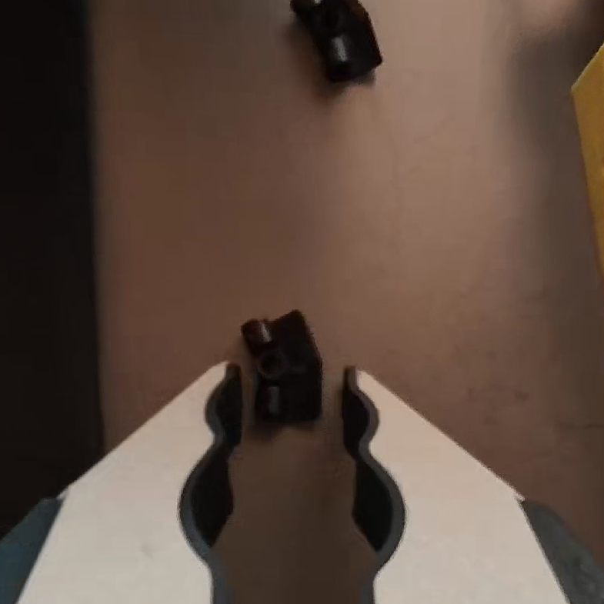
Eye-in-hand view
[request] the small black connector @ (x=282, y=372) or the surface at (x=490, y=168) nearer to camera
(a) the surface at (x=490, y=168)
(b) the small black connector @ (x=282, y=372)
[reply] (b)
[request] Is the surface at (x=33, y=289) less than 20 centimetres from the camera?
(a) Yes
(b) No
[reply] (a)
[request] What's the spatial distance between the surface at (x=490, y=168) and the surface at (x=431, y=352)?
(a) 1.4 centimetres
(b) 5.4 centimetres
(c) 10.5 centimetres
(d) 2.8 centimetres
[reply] (b)
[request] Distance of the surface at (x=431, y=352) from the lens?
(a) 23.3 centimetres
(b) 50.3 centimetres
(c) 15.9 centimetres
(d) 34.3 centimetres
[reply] (c)
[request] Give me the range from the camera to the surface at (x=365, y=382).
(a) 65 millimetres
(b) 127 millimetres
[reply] (b)
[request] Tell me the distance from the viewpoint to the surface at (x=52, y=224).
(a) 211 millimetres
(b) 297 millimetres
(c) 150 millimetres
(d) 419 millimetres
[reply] (c)
